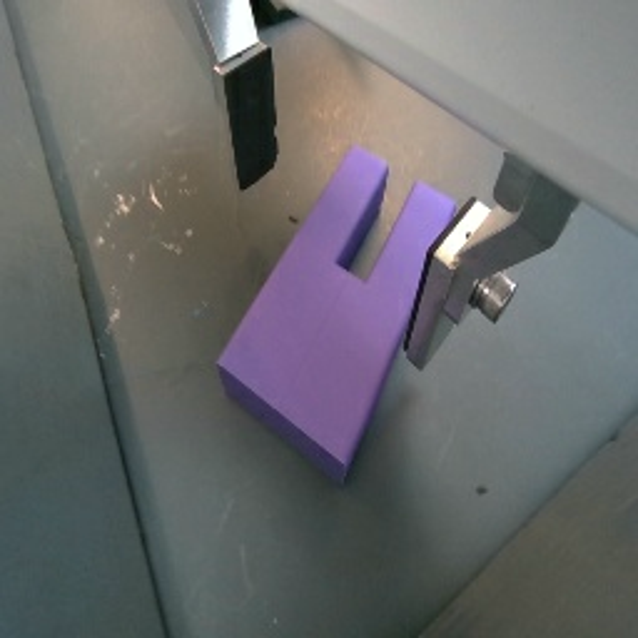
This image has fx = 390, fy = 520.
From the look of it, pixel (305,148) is 207 millimetres from the camera.
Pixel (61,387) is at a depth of 130 millimetres.
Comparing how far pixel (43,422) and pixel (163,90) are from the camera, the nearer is pixel (43,422).
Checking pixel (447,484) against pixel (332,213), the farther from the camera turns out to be pixel (332,213).
